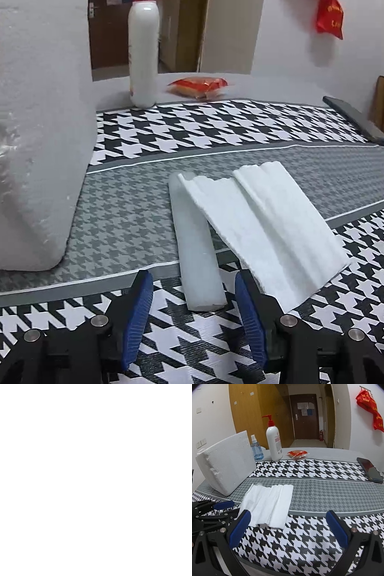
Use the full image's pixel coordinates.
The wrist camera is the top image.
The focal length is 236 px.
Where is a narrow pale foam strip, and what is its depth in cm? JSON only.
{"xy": [197, 247], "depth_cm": 14.8}
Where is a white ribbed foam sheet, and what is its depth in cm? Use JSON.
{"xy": [268, 228], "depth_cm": 16.4}
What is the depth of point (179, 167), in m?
0.21
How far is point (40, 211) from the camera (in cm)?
10.4
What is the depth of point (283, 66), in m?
1.15
